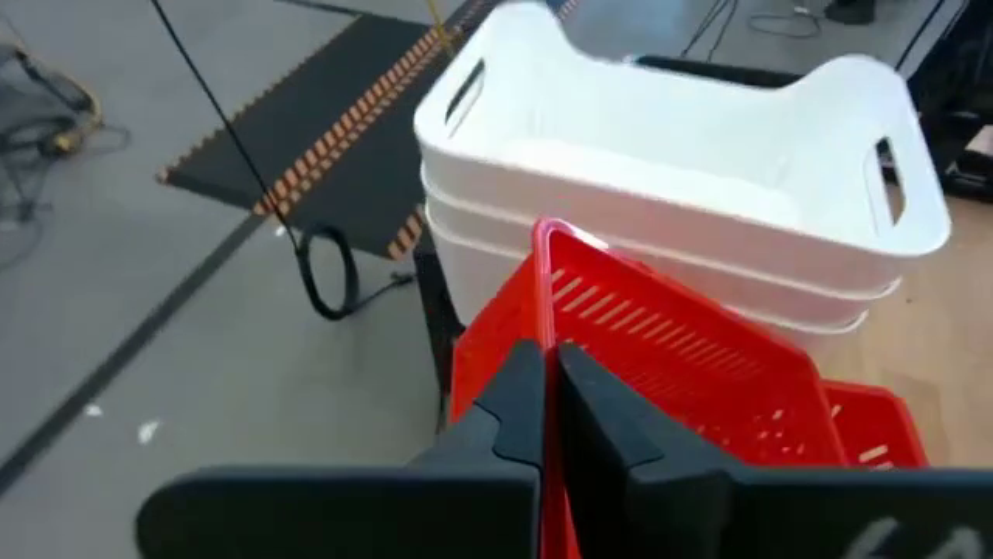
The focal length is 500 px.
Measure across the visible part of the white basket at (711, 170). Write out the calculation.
Actual size ≈ 20.7 cm
Edges: (442, 75), (940, 196)
Size in pixels = sqrt((940 - 442)^2 + (196 - 75)^2) = 512 px
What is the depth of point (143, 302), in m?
1.58
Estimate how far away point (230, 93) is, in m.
2.35
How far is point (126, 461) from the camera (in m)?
1.27
